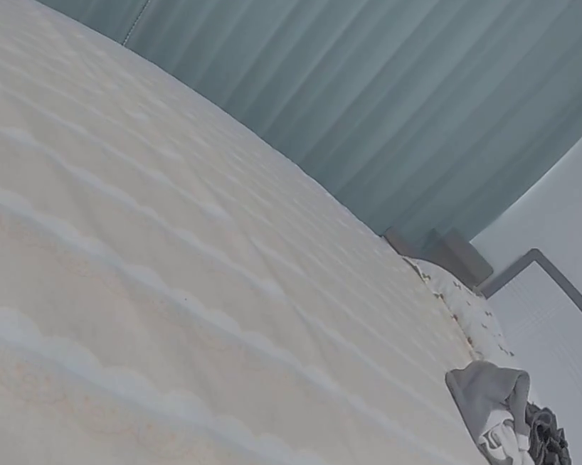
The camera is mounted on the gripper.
Prompt: Which is nearer to the camera, would you say: point <378, 400> or point <15, 250>?
Response: point <15, 250>

Prompt: Range to point <346, 79>, in feet?
Response: 4.7

Prompt: Range to point <178, 238>, in feet?
Response: 0.9

Prompt: Measure point <15, 250> to point <346, 79>, straight line. (Unit: feet)
Response: 4.7

Prompt: Give me the direct distance from point <378, 400> to point <178, 238>. (Unit: feet)
Response: 0.7

Prompt: Give the depth of point <329, 167> relative to the camera. (Unit: feet)
Response: 5.2

Prompt: what's the real distance point <329, 167> to point <488, 281>
(Unit: feet)
Response: 2.7

Prompt: Could you estimate how far point <488, 281> is from the camera, in feet?
Response: 5.3

